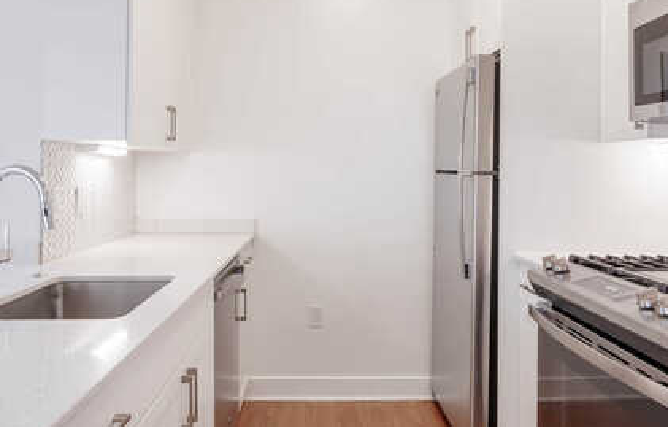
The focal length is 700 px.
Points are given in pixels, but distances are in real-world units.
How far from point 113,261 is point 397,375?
6.13 feet

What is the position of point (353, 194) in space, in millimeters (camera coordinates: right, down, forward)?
(101, -103, 3796)

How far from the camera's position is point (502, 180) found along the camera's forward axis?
2789 millimetres

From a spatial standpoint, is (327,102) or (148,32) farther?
(327,102)

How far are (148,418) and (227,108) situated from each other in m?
2.52

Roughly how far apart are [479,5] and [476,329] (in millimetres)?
1419

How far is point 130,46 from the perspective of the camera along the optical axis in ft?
7.73

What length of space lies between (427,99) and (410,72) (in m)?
0.17

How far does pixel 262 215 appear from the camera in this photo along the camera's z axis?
12.4ft

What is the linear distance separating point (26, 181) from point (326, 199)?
1.75m

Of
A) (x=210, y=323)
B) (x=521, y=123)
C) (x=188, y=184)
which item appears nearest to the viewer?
(x=210, y=323)

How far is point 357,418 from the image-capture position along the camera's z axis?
11.5ft

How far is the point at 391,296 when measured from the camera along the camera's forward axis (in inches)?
150

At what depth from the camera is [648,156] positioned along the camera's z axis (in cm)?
281

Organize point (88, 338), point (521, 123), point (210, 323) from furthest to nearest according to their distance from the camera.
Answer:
point (521, 123), point (210, 323), point (88, 338)

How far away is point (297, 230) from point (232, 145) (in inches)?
22.9

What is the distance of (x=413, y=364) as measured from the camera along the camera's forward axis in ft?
12.5

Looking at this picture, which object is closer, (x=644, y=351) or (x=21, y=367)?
(x=21, y=367)

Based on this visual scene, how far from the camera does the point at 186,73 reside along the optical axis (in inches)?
133

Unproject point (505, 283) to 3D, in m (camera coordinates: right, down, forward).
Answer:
(0.68, 0.28, 2.78)

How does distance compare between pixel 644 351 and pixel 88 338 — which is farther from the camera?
pixel 644 351

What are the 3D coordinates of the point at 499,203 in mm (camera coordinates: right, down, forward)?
(650, -37, 2786)

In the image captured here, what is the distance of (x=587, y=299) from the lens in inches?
70.8
